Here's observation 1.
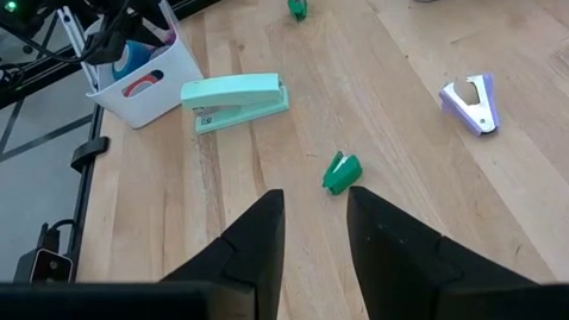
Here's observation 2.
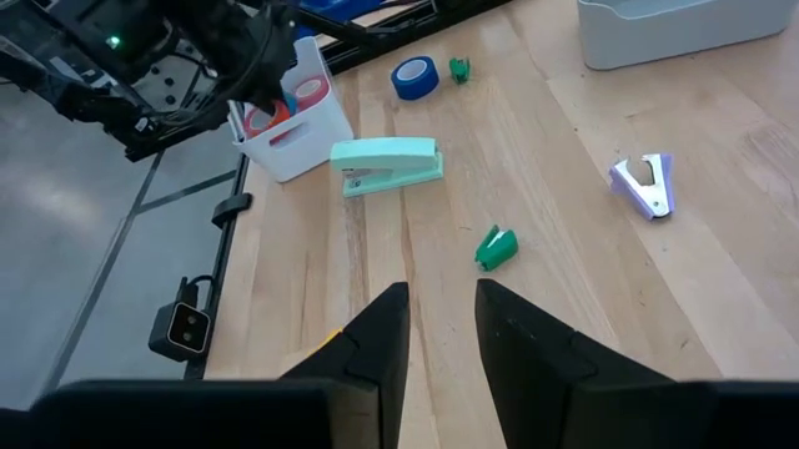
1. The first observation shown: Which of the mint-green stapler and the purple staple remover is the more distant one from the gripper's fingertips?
The mint-green stapler.
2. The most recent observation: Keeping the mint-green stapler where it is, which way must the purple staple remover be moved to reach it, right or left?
Left.
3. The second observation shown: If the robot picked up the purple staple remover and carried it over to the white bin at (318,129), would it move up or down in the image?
Up.
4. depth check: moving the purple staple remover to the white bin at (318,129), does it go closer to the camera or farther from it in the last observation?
Farther.
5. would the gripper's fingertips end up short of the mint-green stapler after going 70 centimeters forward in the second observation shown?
No.
